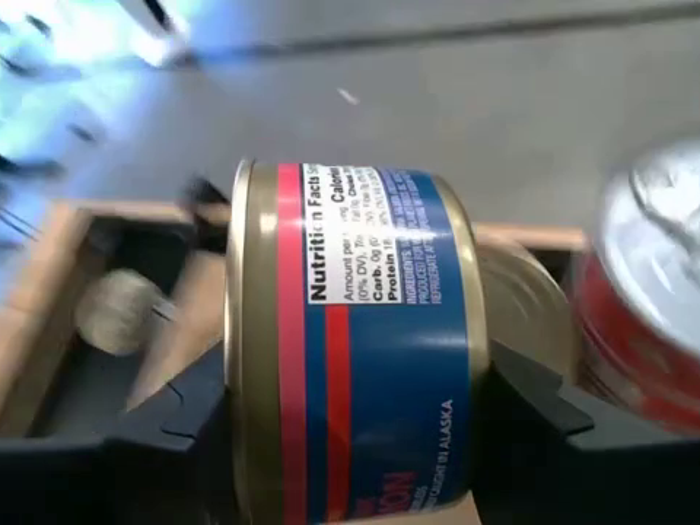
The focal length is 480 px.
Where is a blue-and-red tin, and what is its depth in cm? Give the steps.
Location: (355, 343)
Opposite edges: (226, 343), (486, 343)
Apparent size = 486 - 226 = 260 px
Actual size ≈ 4.4 cm
Distance from the camera = focal length × actual size / apparent size = 480 × 4.4 / 260 = 8.1 cm
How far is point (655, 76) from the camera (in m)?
1.373
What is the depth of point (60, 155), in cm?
240.1
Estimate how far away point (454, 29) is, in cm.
177.5
